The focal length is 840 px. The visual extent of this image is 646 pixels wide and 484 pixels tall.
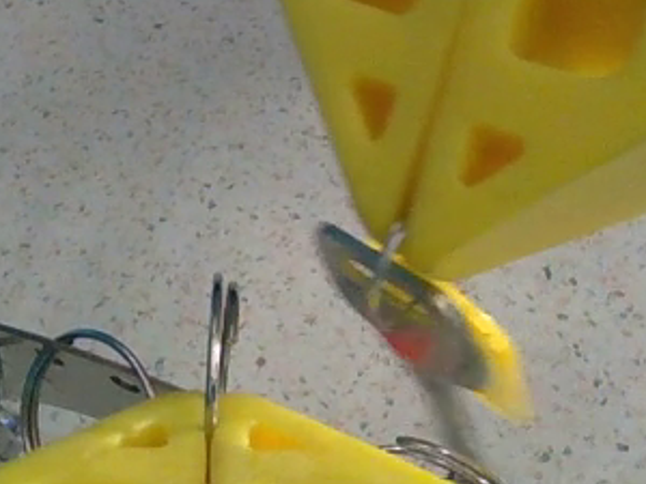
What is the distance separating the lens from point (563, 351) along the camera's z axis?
310 mm

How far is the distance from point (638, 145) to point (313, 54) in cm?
3.0

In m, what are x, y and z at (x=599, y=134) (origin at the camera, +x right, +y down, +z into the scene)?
(0.022, -0.009, 0.071)

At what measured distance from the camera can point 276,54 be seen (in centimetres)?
38.5

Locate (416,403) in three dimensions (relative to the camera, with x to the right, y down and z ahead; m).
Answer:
(0.030, 0.054, 0.301)

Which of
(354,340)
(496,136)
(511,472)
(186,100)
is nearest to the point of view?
(496,136)

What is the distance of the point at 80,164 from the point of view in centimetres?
35.4

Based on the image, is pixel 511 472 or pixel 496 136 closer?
pixel 496 136

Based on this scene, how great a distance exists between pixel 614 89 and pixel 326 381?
244 millimetres

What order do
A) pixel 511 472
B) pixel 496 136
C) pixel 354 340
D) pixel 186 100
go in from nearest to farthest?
pixel 496 136 < pixel 511 472 < pixel 354 340 < pixel 186 100

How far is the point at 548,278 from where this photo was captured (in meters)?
0.325

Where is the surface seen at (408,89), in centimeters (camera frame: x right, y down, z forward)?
(0.8, -1.4, 7.8)

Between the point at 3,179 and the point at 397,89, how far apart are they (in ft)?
1.011

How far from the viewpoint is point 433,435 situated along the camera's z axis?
296 mm

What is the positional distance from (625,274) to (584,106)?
270 mm

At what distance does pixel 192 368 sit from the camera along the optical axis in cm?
30.7

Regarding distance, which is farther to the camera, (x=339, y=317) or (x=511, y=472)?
(x=339, y=317)

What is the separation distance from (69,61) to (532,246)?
13.46 inches

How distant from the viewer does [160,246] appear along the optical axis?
0.333m

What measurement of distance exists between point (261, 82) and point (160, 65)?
0.050m

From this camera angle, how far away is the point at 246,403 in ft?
0.293

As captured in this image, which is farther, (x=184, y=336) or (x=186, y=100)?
(x=186, y=100)

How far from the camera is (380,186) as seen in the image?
8.2 centimetres
